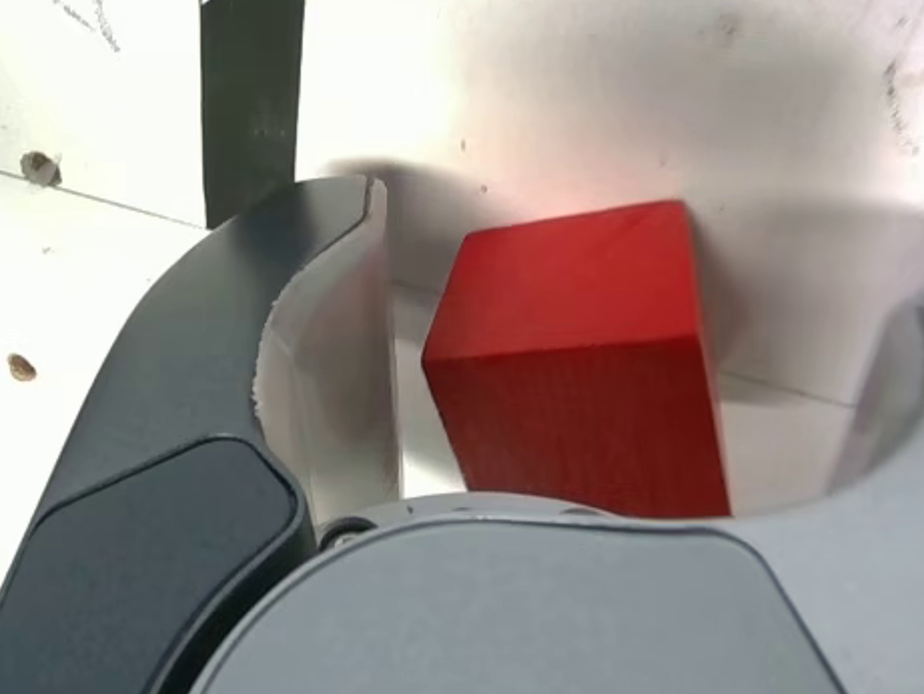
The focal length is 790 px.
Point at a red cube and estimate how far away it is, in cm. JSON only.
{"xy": [584, 360], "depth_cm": 11.1}
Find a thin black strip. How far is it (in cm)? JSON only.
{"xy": [255, 1], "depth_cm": 13.8}
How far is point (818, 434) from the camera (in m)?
0.15
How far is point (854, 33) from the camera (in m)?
0.12
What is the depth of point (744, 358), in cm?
14.9
